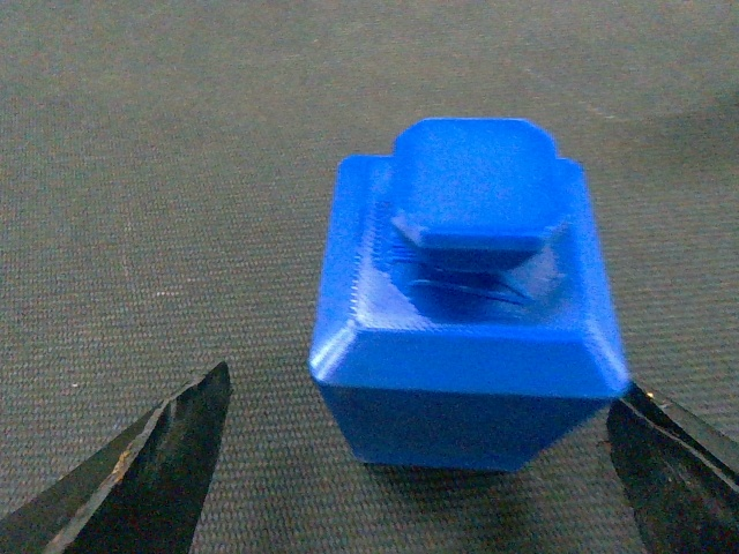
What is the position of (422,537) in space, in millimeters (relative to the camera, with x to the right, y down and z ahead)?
(10, 60, 112)

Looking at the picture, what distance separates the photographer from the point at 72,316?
15.0 centimetres

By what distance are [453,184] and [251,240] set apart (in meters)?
0.113

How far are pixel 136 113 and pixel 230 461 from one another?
0.162m

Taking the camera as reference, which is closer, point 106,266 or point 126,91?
point 106,266

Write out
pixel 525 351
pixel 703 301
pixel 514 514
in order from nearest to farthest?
pixel 525 351 → pixel 514 514 → pixel 703 301

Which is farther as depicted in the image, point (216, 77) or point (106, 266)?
point (216, 77)

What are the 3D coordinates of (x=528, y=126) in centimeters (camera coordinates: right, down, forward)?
(2.3, -2.6, 7.4)

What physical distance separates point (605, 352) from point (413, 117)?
0.505 ft

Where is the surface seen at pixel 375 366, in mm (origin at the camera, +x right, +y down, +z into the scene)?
(-1, 12, 69)

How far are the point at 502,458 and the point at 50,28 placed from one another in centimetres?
29.8

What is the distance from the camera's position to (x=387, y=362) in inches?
2.70

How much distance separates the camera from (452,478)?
12.3cm

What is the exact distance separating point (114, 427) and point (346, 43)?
19.6 cm

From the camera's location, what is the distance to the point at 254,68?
0.721ft

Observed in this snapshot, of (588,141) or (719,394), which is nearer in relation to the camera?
(719,394)

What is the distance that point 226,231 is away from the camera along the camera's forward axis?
16.7 centimetres

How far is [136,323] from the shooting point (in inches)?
5.83

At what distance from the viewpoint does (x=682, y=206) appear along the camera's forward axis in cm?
16.5

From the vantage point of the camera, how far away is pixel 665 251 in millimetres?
156

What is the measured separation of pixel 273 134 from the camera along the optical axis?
19.3 centimetres

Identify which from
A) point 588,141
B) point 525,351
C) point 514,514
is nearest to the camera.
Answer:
point 525,351
